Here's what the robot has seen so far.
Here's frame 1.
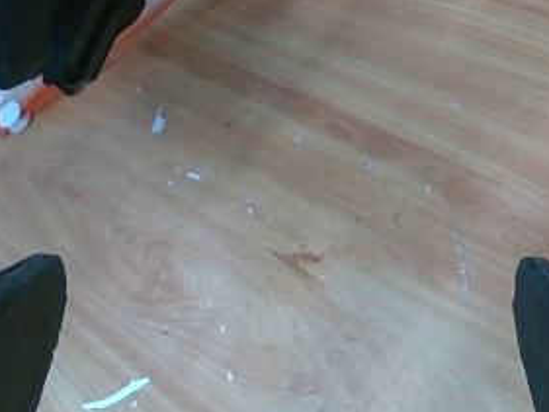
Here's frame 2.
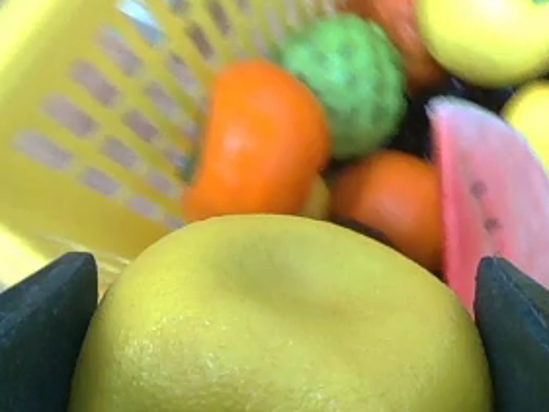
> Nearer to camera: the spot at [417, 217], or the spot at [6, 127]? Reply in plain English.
Of the two, the spot at [417, 217] and the spot at [6, 127], the one nearest the camera is the spot at [6, 127].
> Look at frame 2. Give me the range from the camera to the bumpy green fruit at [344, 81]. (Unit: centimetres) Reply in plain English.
The estimated depth of the bumpy green fruit at [344, 81] from the camera is 37.9 cm.
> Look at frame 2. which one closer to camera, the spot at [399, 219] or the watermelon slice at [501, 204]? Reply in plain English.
In the depth comparison of the spot at [399, 219] and the watermelon slice at [501, 204], the closer one is the watermelon slice at [501, 204].
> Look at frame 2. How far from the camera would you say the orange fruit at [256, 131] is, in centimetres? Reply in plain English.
Looking through the camera, the orange fruit at [256, 131] is about 32.7 cm away.
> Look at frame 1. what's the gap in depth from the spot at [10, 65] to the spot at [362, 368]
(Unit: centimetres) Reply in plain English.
The spot at [362, 368] is farther from the camera than the spot at [10, 65] by 7.1 cm.
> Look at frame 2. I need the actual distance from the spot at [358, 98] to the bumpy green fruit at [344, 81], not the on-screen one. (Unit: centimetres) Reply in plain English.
Taking depth into account, the spot at [358, 98] and the bumpy green fruit at [344, 81] are 1.1 cm apart.
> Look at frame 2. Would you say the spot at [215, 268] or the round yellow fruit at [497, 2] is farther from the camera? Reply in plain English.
Depth comparison of the spot at [215, 268] and the round yellow fruit at [497, 2]: the farther is the round yellow fruit at [497, 2].
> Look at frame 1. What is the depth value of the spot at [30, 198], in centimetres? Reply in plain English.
The spot at [30, 198] is at a depth of 40.9 cm.
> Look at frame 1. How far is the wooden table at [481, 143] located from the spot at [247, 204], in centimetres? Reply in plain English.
The 3D distance between the wooden table at [481, 143] and the spot at [247, 204] comes to 11.0 cm.
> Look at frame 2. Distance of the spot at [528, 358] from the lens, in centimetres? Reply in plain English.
The distance from the camera to the spot at [528, 358] is 11.0 cm.
